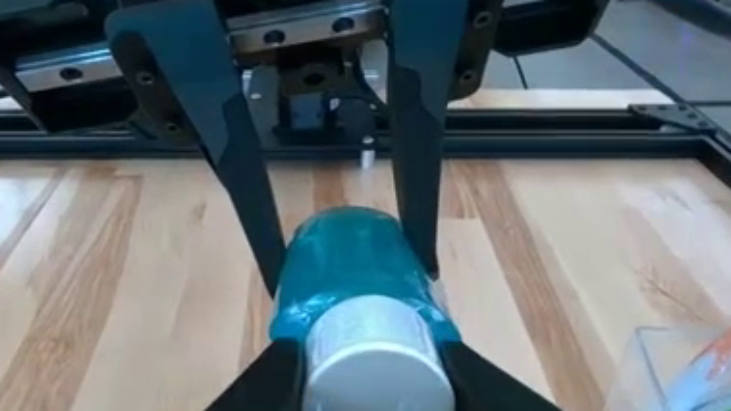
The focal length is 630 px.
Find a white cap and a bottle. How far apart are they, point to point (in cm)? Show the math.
White cap: pixel (379, 394), depth ≈ 8.7 cm
Bottle: pixel (357, 311), depth ≈ 10.0 cm
Gap across the image ≈ 1.1 cm
Depth gap = 10.0 − 8.7 = 1.3 cm
Distance = √(gap across the image² + depth gap²) = √(1.1² + 1.3²) = 1.7 cm
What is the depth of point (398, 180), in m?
0.155
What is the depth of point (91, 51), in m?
0.178
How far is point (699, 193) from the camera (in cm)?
52.9
